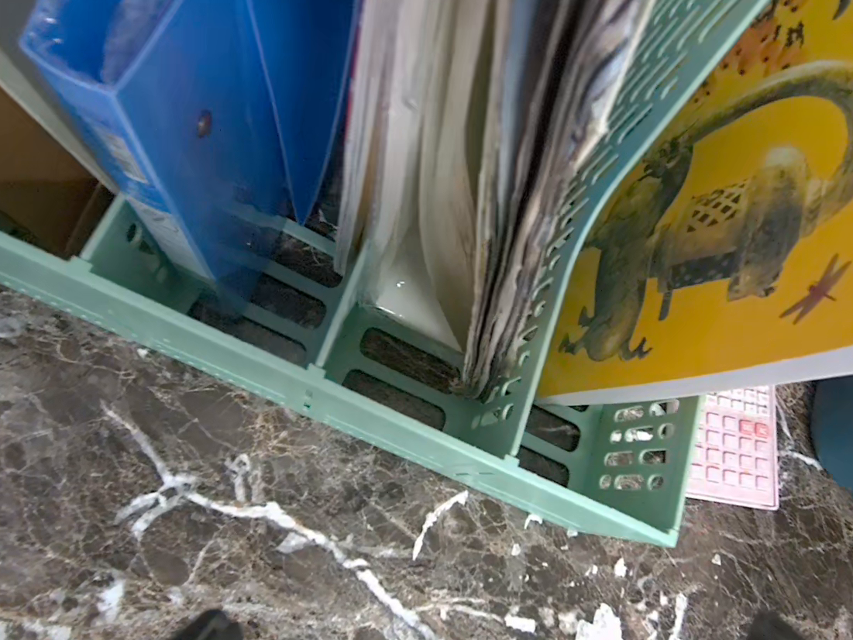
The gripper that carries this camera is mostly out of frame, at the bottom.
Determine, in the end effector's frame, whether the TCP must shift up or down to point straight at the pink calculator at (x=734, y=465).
down

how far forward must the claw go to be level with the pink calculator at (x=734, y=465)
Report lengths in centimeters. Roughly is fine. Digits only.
20

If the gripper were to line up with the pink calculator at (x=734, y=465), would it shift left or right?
right

